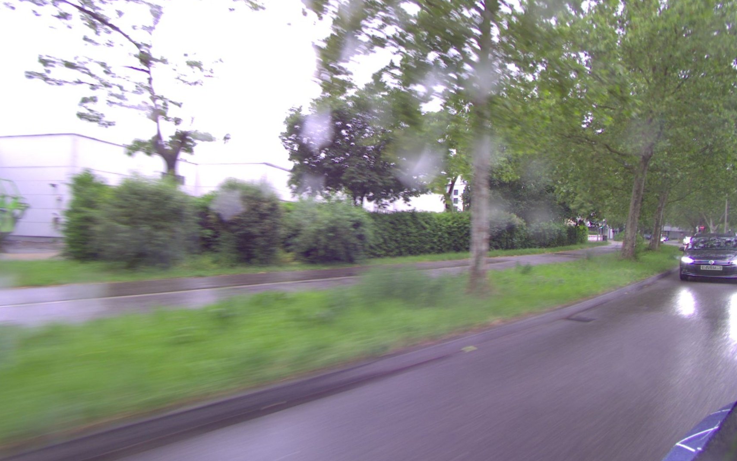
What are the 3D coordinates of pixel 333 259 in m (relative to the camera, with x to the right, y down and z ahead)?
(-1.30, 1.05, 15.82)

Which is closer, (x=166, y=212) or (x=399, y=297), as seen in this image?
(x=399, y=297)

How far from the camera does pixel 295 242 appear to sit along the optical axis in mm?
15827

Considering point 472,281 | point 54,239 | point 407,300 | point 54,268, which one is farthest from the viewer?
point 54,239

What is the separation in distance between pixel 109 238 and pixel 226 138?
7455 mm

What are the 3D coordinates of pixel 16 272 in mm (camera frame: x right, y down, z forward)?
(-8715, 995, 10154)

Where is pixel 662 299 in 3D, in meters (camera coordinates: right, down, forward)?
(6.98, 1.57, 10.59)

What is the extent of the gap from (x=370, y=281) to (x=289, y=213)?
28.2ft

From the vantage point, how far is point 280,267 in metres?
13.9

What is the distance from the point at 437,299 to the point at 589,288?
4.75m

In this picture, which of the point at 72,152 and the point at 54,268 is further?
the point at 72,152

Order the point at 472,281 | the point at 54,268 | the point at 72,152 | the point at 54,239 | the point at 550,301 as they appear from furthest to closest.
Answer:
1. the point at 72,152
2. the point at 54,239
3. the point at 54,268
4. the point at 472,281
5. the point at 550,301

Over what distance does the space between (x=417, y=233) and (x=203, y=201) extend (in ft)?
38.8

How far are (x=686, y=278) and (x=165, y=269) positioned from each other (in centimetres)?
1722

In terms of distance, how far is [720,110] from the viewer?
48.8ft

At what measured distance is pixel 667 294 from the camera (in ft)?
37.4

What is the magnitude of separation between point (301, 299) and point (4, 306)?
5084 millimetres

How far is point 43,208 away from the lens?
23006 mm

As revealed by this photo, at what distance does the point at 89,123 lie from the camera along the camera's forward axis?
1698 cm

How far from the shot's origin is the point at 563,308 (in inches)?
332

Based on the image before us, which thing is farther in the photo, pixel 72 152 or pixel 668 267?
pixel 72 152

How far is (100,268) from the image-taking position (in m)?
11.8

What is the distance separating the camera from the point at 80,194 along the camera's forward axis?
13091 millimetres
